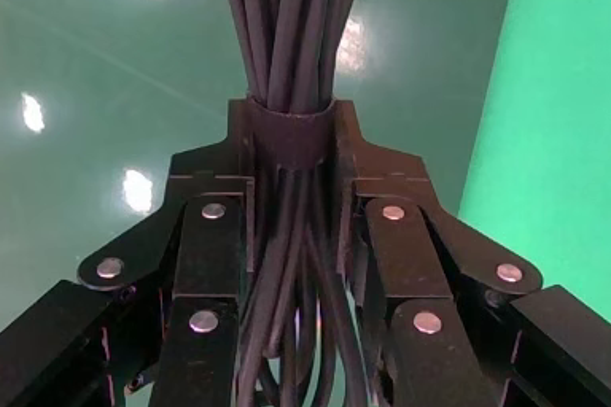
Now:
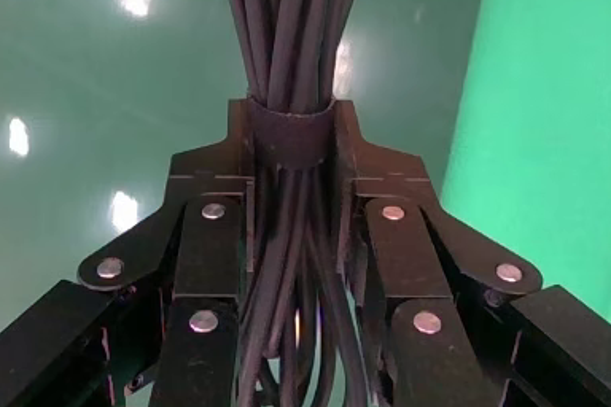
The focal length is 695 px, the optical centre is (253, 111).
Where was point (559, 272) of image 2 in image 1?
[594, 235]
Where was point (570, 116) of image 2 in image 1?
[608, 74]
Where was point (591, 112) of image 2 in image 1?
out of view
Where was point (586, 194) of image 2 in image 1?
out of view
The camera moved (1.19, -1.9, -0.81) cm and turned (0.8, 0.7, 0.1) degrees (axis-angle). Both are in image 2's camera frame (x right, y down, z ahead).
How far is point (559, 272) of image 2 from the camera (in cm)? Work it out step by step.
In image 1: (594, 235)
Lens distortion: small
Without the rotation = (594, 235) rotated by (-0.8, -0.7, -0.1) degrees = (585, 244)
Parallax in y = 244 − 272 = -28 px
Pixels from centre = 244 − 111 = 133 px
Depth = (focal length × move down − pixels from centre × move ahead) ÷ parallax = (695 × (-1.9) − 133 × (-0.81)) ÷ (-28) = (-1320.5 − (-107.73)) ÷ (-28) = -1212.77 ÷ (-28) = 43.3 cm
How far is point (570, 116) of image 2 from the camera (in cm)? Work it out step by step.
In image 1: (608, 74)
Lens distortion: small
Without the rotation = (608, 74) rotated by (-0.8, -0.7, -0.1) degrees = (597, 83)
Parallax in y = 83 − 116 = -33 px
Pixels from centre = 83 − 111 = -28 px
Depth = (focal length × move down − pixels from centre × move ahead) ÷ parallax = (695 × (-1.9) − (-28) × (-0.81)) ÷ (-33) = (-1320.5 − 22.68) ÷ (-33) = -1343.18 ÷ (-33) = 40.7 cm
